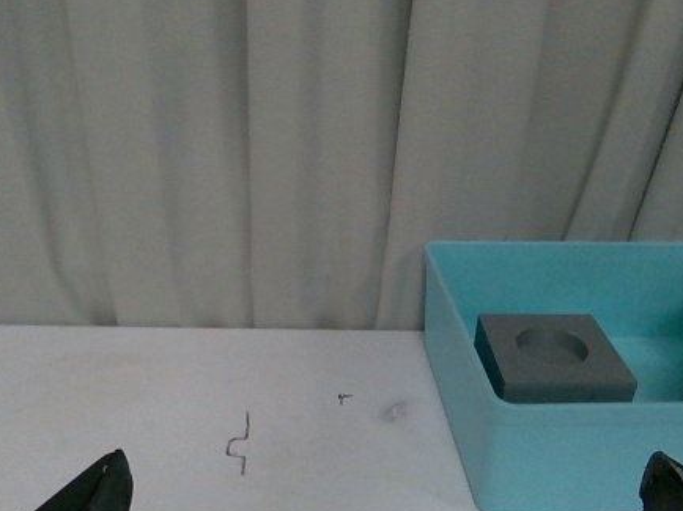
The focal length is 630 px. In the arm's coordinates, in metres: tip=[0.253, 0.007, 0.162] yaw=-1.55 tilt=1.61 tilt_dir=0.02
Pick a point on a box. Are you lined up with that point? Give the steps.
Box: pixel (567, 469)
Spot straight below the gripper: below the image
Gap right in the image ≈ 0.159 m
Gap up in the image ≈ 0.227 m
Image right, in the arm's axes = (cos(yaw), sin(yaw)) = (cos(-1.55), sin(-1.55)) = (0.021, -1.000)
Image up, in the arm's axes = (-sin(yaw), cos(yaw)) = (1.000, 0.021)
Move = gap right × image right + gap up × image up = 0.159 × (0.021, -1.000) + 0.227 × (1.000, 0.021) = (0.230, -0.154) m
Goal = tip + move = (0.253, 0.007) + (0.230, -0.154) = (0.483, -0.147) m
Length of the move = √(0.230² + (-0.154)²) = 0.277 m
Lined up (within 0.02 m)? 0.277 ≥ 0.02, so no
